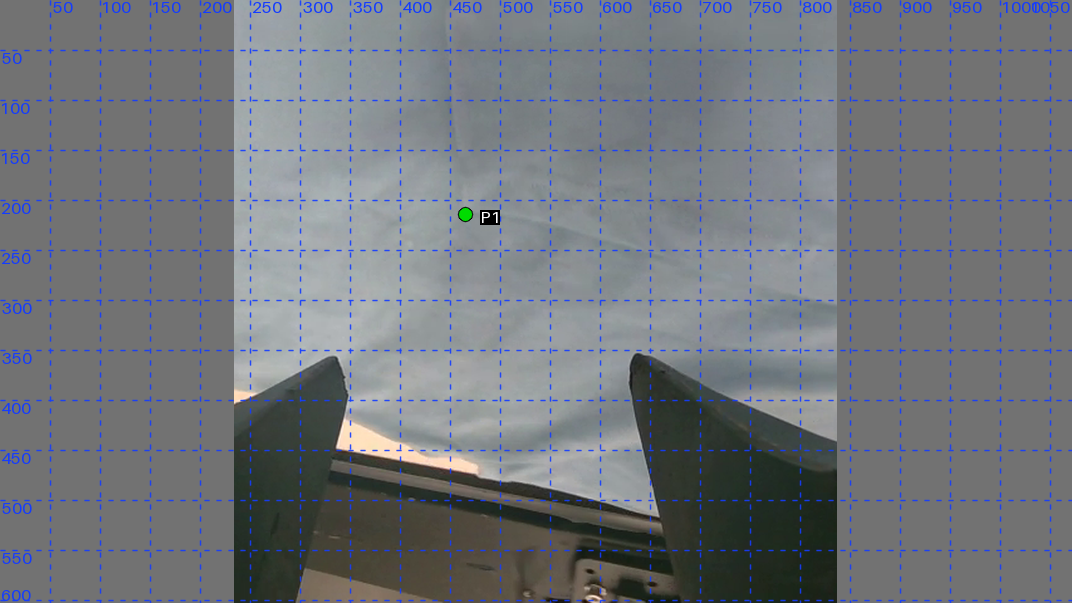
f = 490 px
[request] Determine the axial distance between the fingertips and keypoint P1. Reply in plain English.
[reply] Approximately 89mm.
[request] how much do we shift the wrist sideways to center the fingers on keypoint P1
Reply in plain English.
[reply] About 10mm left, I think.
